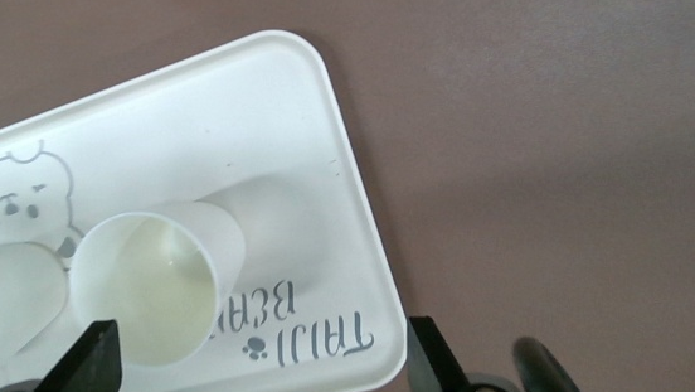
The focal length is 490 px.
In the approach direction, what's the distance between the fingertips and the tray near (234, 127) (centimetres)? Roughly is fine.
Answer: Around 14cm
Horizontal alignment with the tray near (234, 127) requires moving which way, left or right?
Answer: Left
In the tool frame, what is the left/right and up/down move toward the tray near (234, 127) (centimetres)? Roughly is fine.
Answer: Left by 2cm / up by 6cm
